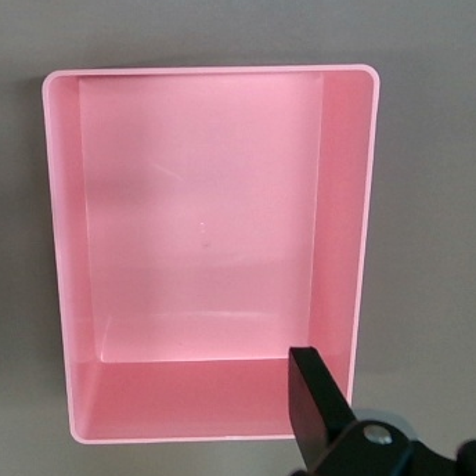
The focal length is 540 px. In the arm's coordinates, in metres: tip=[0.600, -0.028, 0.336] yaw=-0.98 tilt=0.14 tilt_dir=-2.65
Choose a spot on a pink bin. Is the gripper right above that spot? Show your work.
Pink bin: pixel (211, 187)
Spot straight below the gripper: (155, 135)
Error right in the picture ≈ 0.051 m
Error up in the picture ≈ -0.051 m
Picture right, in the arm's axes = (cos(yaw), sin(yaw)) = (cos(-0.98), sin(-0.98)) = (0.557, -0.830)
Picture up, in the arm's axes = (-sin(yaw), cos(yaw)) = (0.830, 0.557)
Move = error right × picture right + error up × picture up = 0.051 × (0.557, -0.830) + (-0.051) × (0.830, 0.557) = (-0.014, -0.071) m
Target = tip + move = (0.600, -0.028) + (-0.014, -0.071) = (0.586, -0.099) m
Length of the move = √((-0.014)² + (-0.071)²) = 0.072 m
Lined up (within 0.02 m)? 0.072 ≥ 0.02, so no
